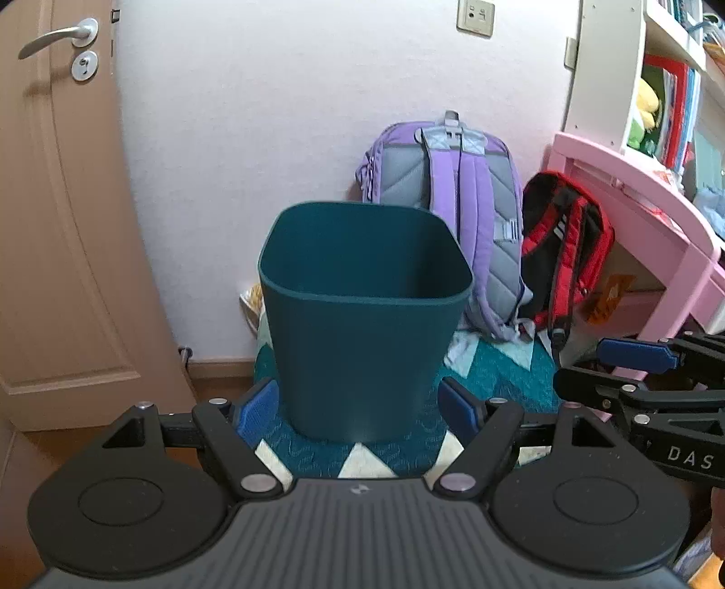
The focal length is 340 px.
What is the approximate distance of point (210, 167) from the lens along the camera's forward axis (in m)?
0.622

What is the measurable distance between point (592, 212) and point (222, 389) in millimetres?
1096

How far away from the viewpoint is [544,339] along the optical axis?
26.59 inches

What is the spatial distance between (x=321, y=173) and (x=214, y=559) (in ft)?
2.338

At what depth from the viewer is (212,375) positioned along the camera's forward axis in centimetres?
100.1

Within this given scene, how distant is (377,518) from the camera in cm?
5.1

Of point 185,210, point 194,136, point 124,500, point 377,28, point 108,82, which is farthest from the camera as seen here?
point 185,210

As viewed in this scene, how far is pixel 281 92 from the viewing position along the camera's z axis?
0.554 meters

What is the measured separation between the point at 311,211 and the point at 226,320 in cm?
54.5

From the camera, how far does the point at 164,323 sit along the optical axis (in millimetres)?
710

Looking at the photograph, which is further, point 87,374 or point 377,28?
point 87,374

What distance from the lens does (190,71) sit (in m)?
0.484

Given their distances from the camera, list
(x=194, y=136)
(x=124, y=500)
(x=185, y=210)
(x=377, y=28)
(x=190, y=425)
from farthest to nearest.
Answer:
(x=185, y=210) → (x=194, y=136) → (x=377, y=28) → (x=190, y=425) → (x=124, y=500)

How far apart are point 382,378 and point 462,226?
14.51 inches

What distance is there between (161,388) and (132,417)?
0.878 meters

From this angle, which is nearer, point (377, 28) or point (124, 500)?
point (124, 500)

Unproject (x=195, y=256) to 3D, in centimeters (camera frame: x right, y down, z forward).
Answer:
(-39.1, -10.9, 74.6)

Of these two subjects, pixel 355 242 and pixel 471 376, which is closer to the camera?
pixel 355 242

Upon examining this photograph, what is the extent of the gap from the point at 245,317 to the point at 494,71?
2.840ft

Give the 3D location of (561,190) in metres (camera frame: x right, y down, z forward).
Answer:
(0.435, -0.237, 0.601)

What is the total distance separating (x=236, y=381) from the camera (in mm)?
1012

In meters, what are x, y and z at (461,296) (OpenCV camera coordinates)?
(0.096, -0.006, 0.306)

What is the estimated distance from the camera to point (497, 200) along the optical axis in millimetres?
606
